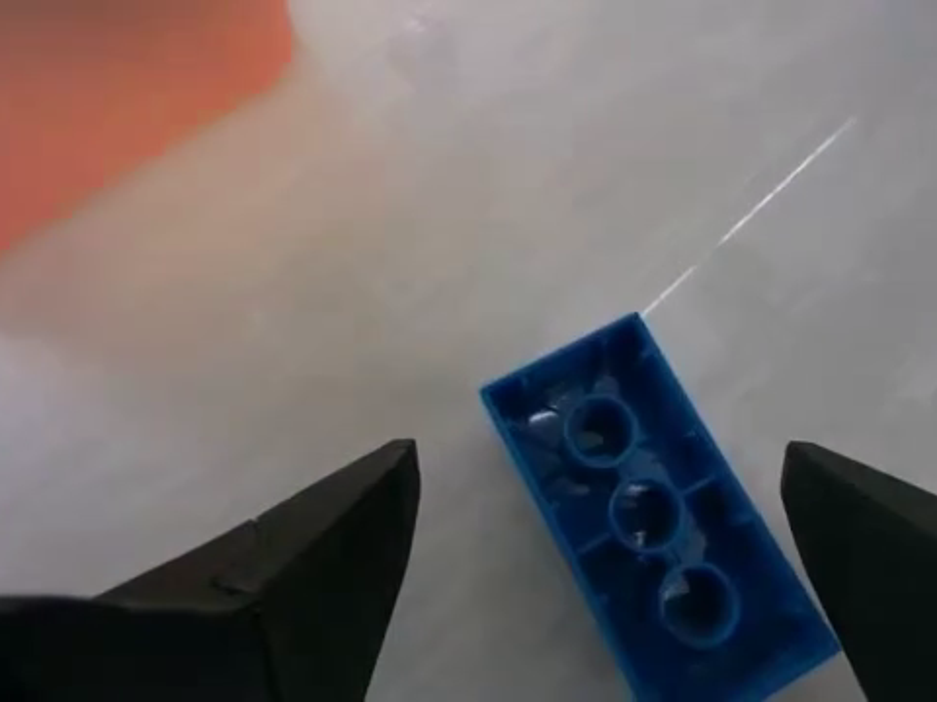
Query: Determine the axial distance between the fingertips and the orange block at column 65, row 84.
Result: 3.7 cm.
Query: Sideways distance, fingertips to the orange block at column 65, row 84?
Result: Left by 10.5 cm.
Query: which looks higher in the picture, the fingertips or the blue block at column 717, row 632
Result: The fingertips.
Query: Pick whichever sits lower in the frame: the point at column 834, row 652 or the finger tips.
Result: The point at column 834, row 652.
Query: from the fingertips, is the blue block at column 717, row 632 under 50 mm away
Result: Yes.
